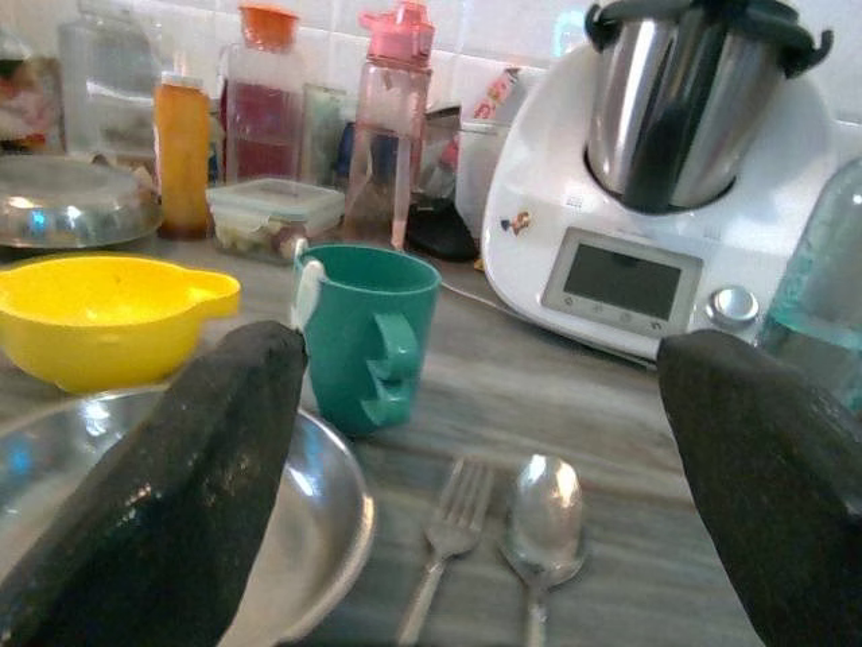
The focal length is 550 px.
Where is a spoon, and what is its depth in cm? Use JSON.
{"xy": [543, 542], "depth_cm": 24.1}
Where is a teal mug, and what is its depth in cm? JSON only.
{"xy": [364, 299], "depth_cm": 26.7}
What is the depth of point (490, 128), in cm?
69.2
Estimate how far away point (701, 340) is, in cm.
9.4
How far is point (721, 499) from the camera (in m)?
0.080
